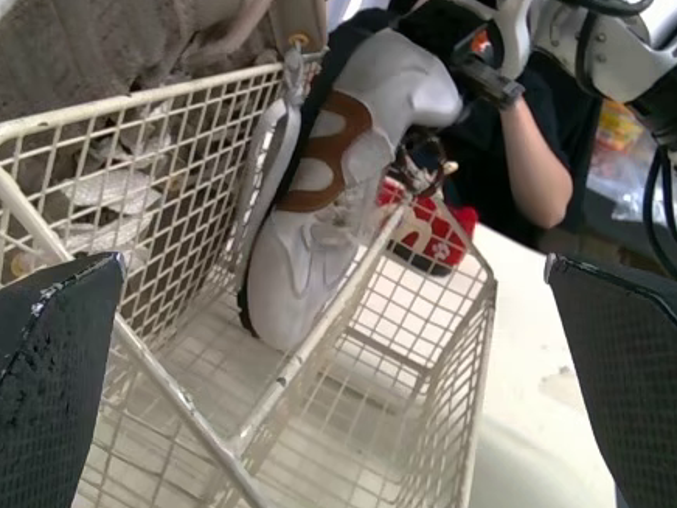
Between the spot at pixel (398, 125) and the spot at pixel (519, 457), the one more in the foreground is the spot at pixel (398, 125).
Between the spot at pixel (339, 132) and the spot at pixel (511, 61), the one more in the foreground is the spot at pixel (339, 132).
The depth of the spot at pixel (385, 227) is 281 millimeters.
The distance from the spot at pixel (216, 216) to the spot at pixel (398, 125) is 87 millimeters.
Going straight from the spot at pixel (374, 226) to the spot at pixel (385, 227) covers 6 millimeters.
